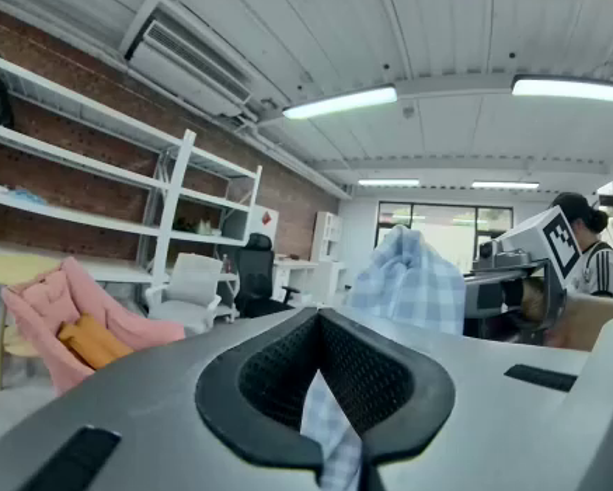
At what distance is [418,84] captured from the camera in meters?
1.486

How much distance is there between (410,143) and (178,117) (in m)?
3.361

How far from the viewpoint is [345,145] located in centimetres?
334.2

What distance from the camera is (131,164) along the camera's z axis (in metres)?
1.801

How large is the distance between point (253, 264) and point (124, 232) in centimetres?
147.2

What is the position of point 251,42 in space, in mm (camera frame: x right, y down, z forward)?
(-538, -1866, 1400)

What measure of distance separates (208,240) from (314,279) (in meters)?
2.932

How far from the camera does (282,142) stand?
3.574 metres

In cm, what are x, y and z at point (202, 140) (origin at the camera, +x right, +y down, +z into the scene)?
(-140.7, -135.0, 243.8)

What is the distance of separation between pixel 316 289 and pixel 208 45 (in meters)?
4.523

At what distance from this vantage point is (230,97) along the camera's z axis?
1.974m

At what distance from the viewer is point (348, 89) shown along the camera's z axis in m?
1.920

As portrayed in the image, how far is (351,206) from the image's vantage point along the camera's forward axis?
18.918ft

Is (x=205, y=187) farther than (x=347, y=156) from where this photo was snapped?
No

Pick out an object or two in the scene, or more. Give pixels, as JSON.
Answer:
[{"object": "fabric", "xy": [333, 438]}]

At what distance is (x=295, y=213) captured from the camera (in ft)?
14.482

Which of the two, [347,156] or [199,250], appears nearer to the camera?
[199,250]

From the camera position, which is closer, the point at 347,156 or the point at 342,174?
the point at 347,156
